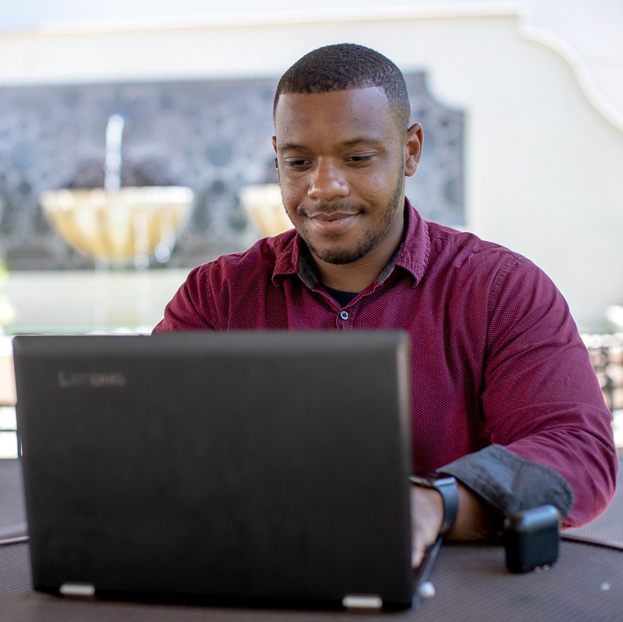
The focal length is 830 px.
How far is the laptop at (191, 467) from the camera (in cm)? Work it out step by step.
Endpoints: (20, 462), (410, 462)
Real span ≈ 34.3 cm
Span in pixels = 410 - 20 = 390 px
Depth = focal length × real span / span in pixels = 830 × 34.3 / 390 = 73.0 cm
